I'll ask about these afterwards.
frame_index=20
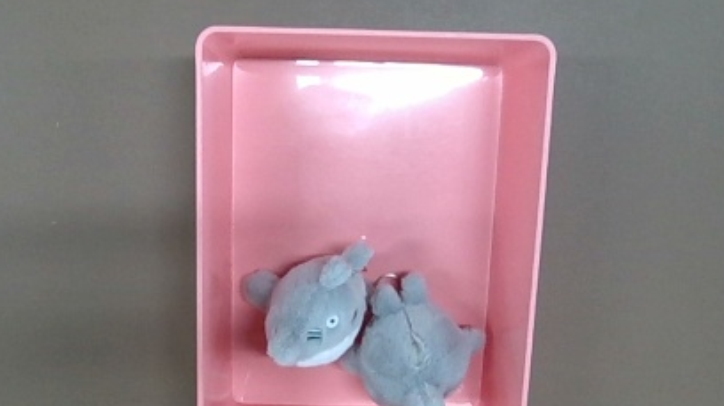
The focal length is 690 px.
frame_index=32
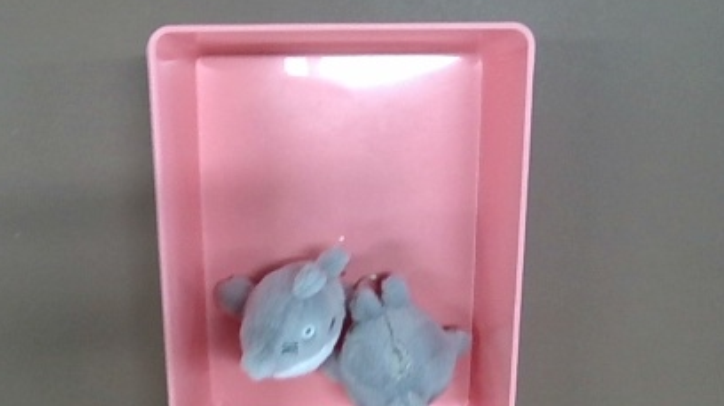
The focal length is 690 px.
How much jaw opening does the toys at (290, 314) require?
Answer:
Just about 78 millimeters.
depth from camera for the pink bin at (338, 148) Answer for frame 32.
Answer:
538 millimeters from the camera.
